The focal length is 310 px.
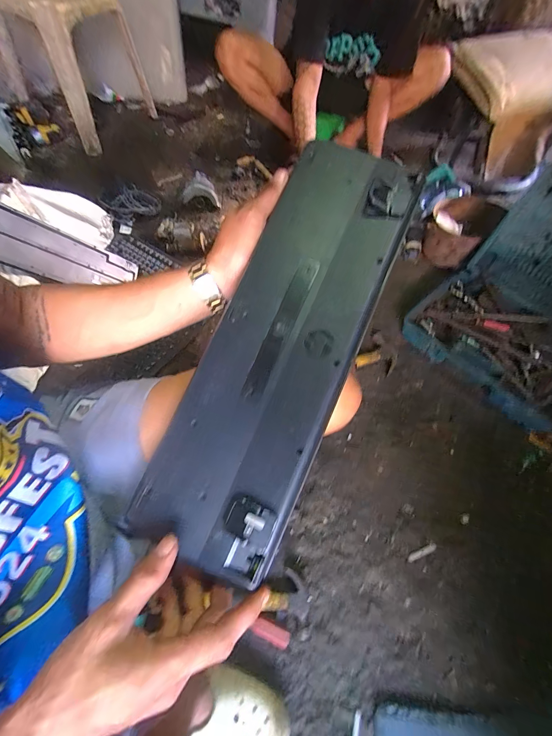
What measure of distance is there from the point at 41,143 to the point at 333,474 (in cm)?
158.9

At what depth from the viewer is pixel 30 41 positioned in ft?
3.820

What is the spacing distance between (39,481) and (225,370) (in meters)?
0.188

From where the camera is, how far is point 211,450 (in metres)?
0.269

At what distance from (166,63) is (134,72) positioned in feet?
0.492

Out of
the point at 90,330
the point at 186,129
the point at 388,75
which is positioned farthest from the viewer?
the point at 186,129

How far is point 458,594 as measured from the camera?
0.544 m

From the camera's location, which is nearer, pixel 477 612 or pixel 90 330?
pixel 90 330

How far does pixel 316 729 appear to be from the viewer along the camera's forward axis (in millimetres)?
470

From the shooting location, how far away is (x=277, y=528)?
24.1 cm

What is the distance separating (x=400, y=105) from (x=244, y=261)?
3.998 ft

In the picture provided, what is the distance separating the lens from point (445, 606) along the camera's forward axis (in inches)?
21.26

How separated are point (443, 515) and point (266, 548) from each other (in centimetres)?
54.8

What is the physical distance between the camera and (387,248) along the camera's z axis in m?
0.287

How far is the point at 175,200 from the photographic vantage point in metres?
1.125

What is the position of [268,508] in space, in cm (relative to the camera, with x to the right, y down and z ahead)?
(-0.6, 11.3, 24.4)

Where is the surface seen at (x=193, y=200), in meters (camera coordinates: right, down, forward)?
(-0.298, -0.602, 1.100)

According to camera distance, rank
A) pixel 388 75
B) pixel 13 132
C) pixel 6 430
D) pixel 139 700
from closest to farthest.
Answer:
pixel 139 700 → pixel 6 430 → pixel 388 75 → pixel 13 132

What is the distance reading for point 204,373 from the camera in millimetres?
280

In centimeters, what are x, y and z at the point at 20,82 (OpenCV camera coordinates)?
(-102.2, -114.5, 122.2)

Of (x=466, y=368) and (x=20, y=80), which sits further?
(x=20, y=80)

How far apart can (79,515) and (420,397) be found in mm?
735

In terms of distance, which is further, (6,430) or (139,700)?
(6,430)
